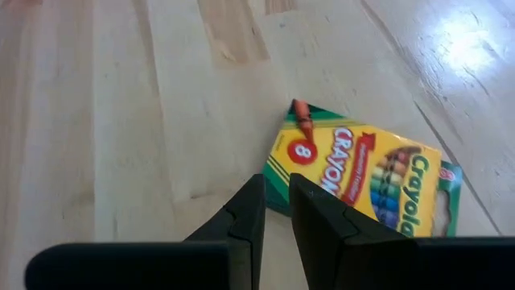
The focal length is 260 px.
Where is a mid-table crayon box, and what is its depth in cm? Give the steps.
Location: (372, 167)
Edge pixels: (270, 154), (436, 184)
Size in pixels = √((436 - 270)² + (184 - 154)²) = 169 px
Physical size ≈ 9.4 cm
Depth = focal length × physical size / size in pixels = 260 × 9.4 / 169 = 14.5 cm
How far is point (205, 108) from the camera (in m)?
0.178
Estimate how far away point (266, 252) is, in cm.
13.7
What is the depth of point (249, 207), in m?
0.076
